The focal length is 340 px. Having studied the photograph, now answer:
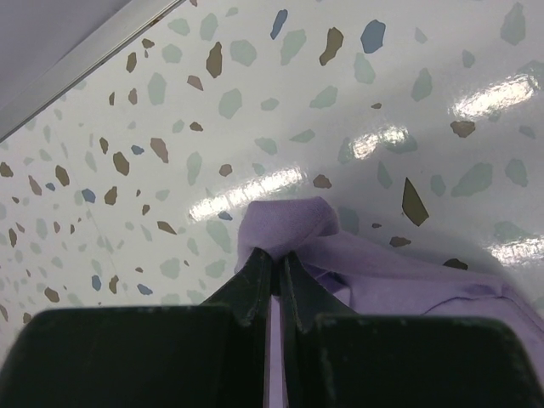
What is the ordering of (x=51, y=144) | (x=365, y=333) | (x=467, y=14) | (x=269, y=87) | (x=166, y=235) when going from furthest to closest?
(x=51, y=144), (x=166, y=235), (x=269, y=87), (x=467, y=14), (x=365, y=333)

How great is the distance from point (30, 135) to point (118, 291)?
156mm

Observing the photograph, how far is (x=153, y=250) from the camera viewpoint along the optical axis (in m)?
0.264

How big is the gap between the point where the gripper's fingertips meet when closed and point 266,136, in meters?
0.085

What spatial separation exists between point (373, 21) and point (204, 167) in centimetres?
13.4

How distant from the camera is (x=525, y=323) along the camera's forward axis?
6.73 inches

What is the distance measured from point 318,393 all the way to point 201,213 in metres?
0.212

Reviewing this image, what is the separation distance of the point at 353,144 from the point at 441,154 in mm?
46

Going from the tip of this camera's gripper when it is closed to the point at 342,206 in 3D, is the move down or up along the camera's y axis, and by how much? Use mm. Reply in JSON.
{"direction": "up", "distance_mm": 20}

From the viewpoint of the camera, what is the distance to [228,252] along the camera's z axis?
0.238 m

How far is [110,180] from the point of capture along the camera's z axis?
26.5 cm

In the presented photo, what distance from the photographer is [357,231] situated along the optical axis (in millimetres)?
200

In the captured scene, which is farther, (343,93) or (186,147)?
(186,147)

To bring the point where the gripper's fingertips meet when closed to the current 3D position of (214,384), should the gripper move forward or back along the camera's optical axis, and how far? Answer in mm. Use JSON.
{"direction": "back", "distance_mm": 118}

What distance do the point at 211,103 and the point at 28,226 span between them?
0.239m

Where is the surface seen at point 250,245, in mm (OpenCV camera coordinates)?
(-12, 16, 145)

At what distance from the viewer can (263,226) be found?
142 millimetres

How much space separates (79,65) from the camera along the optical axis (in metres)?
0.253

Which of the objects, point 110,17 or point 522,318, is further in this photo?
point 110,17

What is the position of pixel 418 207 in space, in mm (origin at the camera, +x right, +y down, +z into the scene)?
(77, -1, 183)

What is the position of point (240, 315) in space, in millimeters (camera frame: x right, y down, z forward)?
(-8, 23, 72)

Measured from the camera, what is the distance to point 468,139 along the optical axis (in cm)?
16.7

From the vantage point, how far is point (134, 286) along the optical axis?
0.282m

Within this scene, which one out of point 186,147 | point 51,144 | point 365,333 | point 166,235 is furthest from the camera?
point 51,144

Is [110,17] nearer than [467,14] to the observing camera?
No

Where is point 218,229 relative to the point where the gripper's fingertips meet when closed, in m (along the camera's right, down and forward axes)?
(-0.041, -0.003, 0.087)

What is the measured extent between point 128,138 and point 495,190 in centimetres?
24.0
